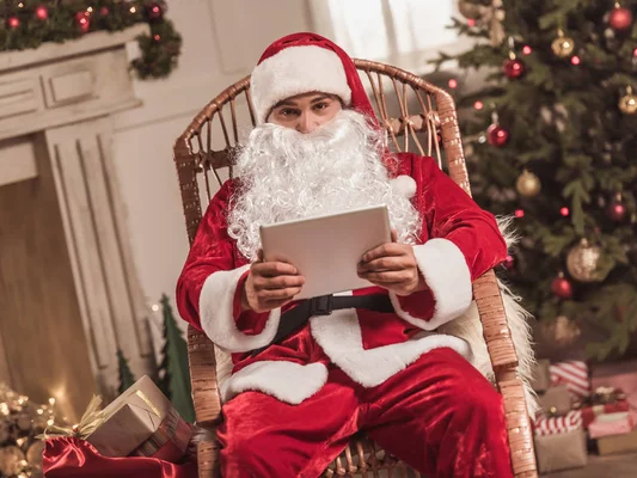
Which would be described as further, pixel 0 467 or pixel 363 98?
pixel 0 467

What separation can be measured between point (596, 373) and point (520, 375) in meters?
2.11

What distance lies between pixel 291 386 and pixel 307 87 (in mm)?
824

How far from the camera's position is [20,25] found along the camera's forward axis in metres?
5.99

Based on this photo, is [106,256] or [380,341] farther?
[106,256]

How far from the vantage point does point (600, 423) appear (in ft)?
18.4

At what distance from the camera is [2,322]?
277 inches

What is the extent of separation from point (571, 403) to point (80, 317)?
1.88 meters

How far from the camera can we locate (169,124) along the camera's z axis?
6708 millimetres

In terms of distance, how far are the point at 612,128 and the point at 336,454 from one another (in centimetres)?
261

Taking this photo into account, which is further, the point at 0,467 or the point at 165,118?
the point at 165,118

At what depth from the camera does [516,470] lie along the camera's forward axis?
10.7ft

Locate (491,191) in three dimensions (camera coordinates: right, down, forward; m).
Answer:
(0.62, -0.17, 6.10)

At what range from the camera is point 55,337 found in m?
6.77

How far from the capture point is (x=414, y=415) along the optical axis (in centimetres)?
347

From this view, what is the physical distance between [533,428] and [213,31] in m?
2.20

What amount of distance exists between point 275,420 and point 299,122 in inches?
35.8

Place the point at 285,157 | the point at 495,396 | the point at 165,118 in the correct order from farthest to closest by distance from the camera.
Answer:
the point at 165,118 > the point at 285,157 > the point at 495,396

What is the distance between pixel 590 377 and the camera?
20.1 ft

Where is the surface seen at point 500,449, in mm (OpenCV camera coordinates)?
(347, 403, 3257)

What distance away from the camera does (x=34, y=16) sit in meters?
5.99

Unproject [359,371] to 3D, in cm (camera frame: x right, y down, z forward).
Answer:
(9, 28, 361)

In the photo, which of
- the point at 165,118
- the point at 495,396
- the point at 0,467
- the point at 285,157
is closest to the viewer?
the point at 495,396
